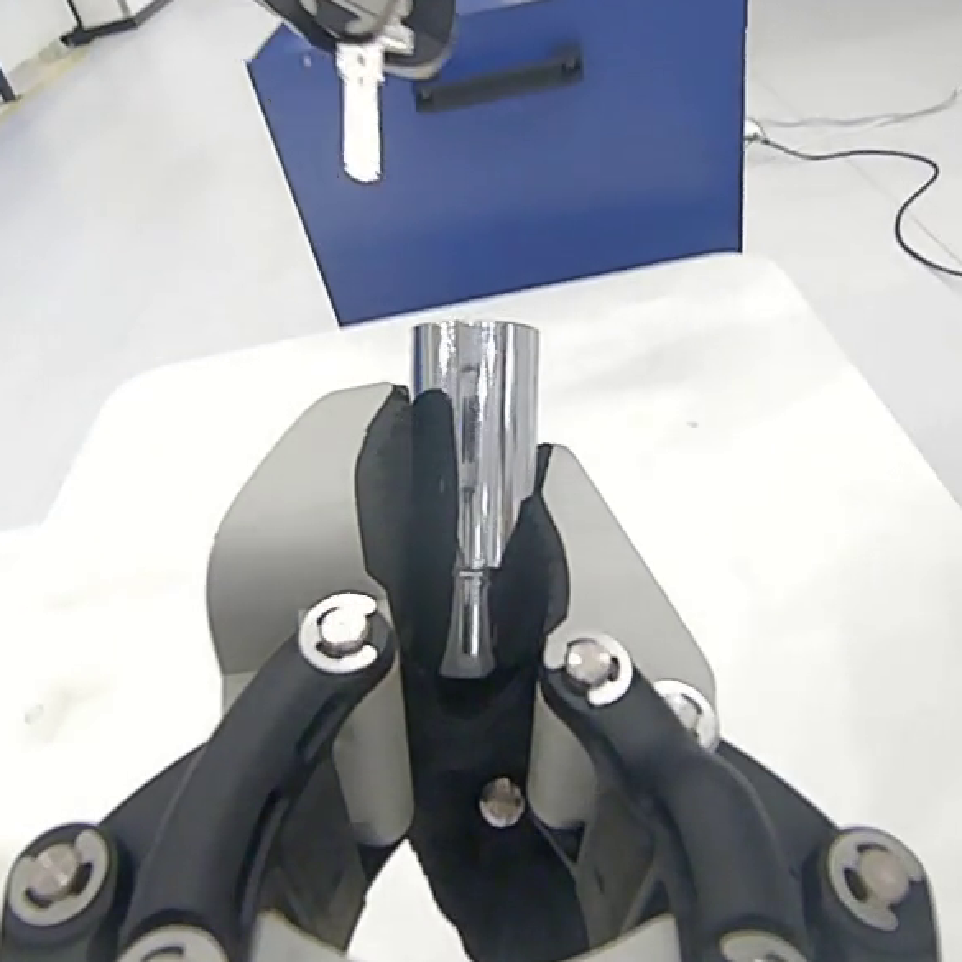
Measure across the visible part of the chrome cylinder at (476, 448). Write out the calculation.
Actual size ≈ 5.0 cm
Endpoints: (476, 318), (476, 675)
Size in pixels = 675 − 318 = 357 px
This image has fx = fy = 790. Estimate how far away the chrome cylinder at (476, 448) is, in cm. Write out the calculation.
Depth = focal length × actual size ÷ size in pixels = 790 × 5.0 ÷ 357 = 11.1 cm
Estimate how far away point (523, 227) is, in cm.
72.2
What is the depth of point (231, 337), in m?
1.966
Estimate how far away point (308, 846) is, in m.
0.076
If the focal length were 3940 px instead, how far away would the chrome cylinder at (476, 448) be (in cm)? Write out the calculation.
Depth = focal length × actual size ÷ size in pixels = 3940 × 5.0 ÷ 357 = 55.2 cm
